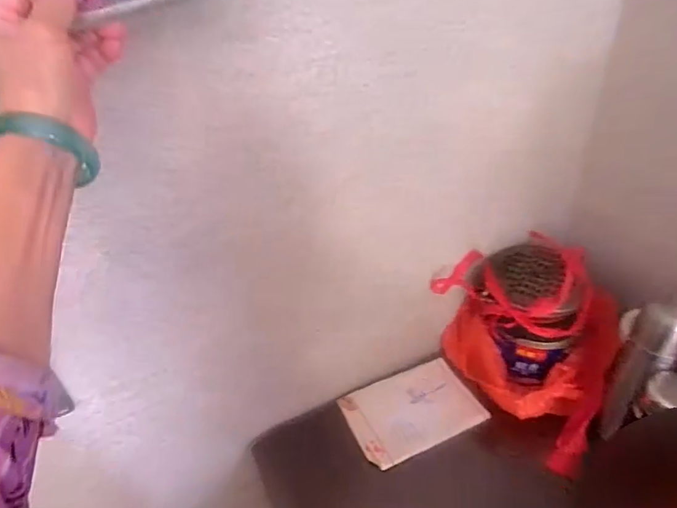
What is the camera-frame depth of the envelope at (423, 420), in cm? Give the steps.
Edge pixels: (356, 442), (467, 387)
Real size across the line of sight ≈ 18.7 cm
Apparent size = sqrt((467 - 356)^2 + (442 - 387)^2) = 124 px
Focal length ≈ 480 px
Depth = focal length * real size / apparent size = 480 * 18.7 / 124 = 72.4 cm
